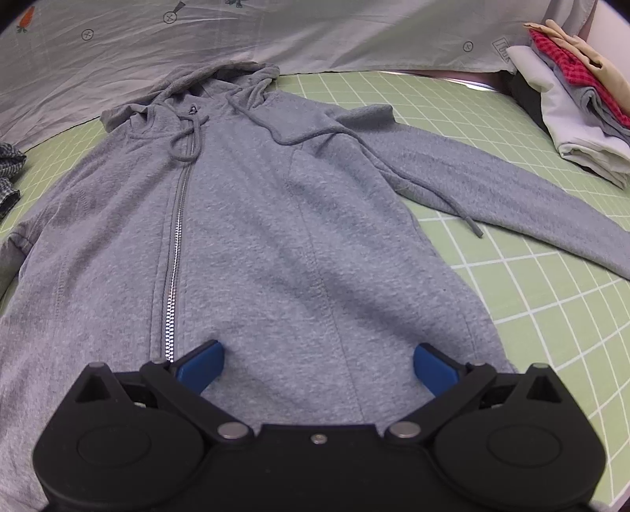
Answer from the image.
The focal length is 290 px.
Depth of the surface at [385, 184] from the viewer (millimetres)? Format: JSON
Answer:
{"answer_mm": 207}
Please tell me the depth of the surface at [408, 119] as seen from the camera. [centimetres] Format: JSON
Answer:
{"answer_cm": 33.1}
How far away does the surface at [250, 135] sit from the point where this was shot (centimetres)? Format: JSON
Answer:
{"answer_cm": 25.9}
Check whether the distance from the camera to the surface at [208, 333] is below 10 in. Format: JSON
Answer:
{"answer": true}
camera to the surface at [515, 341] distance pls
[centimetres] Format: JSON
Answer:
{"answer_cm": 16.1}
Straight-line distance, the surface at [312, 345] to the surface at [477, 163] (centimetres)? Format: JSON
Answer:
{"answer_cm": 26.2}
